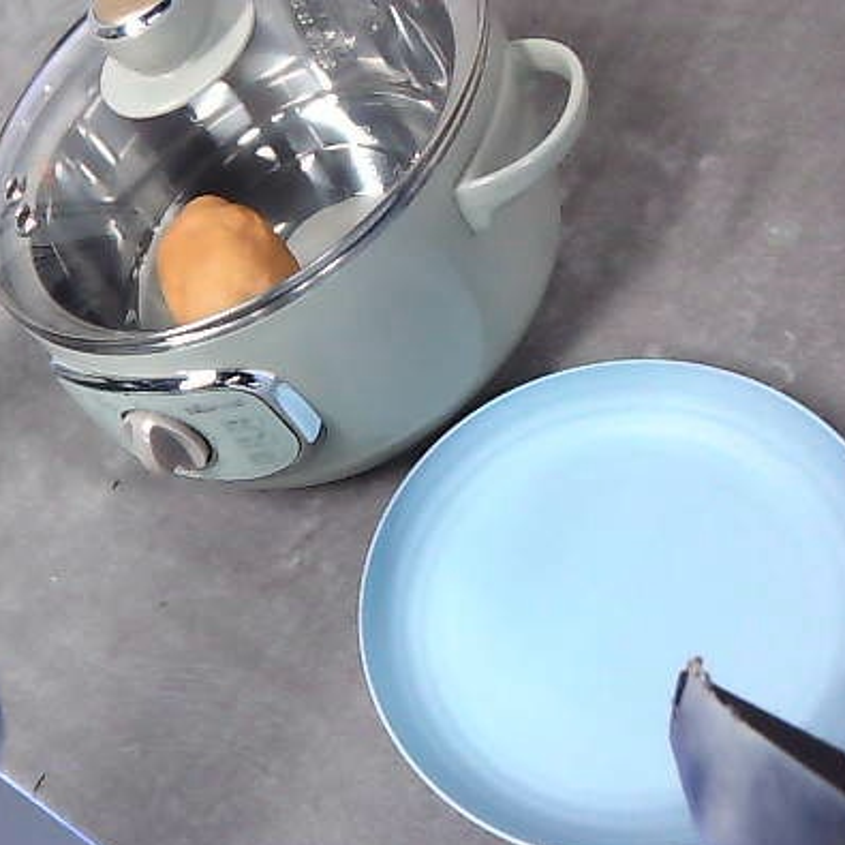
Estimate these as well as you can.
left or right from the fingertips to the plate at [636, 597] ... right
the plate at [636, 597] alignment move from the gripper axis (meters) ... 0.118 to the right, 0.099 down
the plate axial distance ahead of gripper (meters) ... 0.229
